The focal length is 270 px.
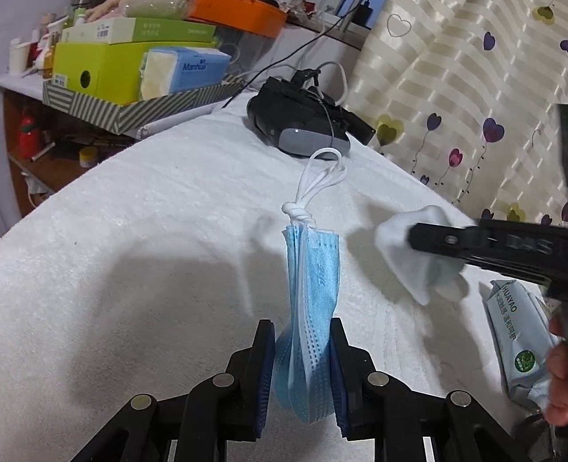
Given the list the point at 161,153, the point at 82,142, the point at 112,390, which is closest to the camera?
the point at 112,390

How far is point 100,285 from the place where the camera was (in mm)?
128

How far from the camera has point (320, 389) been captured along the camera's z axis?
9.2 cm

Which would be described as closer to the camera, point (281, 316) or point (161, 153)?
point (281, 316)

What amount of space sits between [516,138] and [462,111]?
0.17 metres

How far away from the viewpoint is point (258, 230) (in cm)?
21.1

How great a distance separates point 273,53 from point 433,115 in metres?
0.44

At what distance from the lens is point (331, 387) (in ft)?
0.29

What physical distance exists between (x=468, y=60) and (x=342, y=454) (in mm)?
715

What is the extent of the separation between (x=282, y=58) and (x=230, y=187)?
0.57 m

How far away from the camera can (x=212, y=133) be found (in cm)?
30.8

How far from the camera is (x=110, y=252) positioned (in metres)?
0.15

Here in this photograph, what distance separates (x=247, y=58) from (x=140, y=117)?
44.5 centimetres

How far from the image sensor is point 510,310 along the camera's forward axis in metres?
0.22

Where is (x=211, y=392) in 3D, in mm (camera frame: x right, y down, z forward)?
(-22, 47, 69)

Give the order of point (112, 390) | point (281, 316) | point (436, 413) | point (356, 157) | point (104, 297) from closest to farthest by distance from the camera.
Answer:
1. point (436, 413)
2. point (112, 390)
3. point (104, 297)
4. point (281, 316)
5. point (356, 157)

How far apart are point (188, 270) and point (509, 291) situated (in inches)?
13.14

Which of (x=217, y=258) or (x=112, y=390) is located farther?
(x=217, y=258)

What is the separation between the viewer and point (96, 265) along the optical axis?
135 millimetres

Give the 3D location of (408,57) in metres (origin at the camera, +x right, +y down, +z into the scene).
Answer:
(0.254, -0.374, 0.450)

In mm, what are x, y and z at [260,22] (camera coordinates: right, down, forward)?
(-59, -463, 476)

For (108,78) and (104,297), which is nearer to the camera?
(104,297)

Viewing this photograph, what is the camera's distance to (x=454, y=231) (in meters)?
0.15
